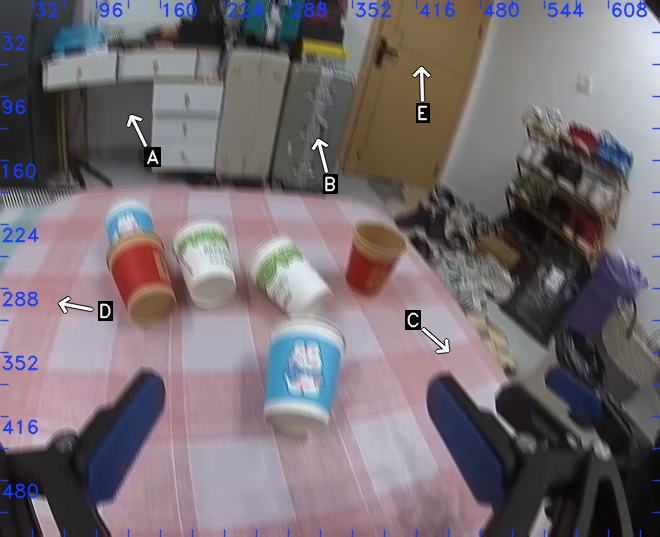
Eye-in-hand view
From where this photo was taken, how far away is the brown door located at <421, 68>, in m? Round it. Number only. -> 2.0
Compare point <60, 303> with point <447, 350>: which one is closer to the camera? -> point <60, 303>
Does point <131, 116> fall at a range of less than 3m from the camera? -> Yes.
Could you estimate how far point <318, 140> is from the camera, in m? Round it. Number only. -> 1.6
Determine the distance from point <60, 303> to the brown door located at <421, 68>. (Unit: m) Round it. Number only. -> 2.6
